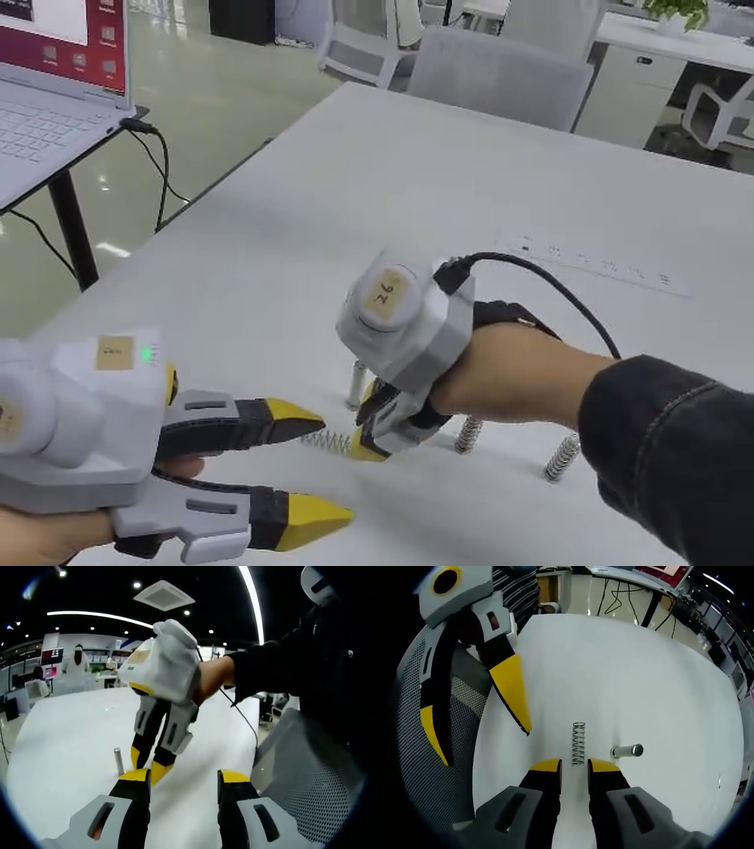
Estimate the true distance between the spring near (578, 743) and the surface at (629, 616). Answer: Roughly 243.4 cm.
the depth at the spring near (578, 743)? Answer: Roughly 14.8 cm.
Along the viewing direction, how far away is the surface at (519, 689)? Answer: Roughly 7.6 cm.
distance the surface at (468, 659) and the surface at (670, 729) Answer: Roughly 34.6 cm.
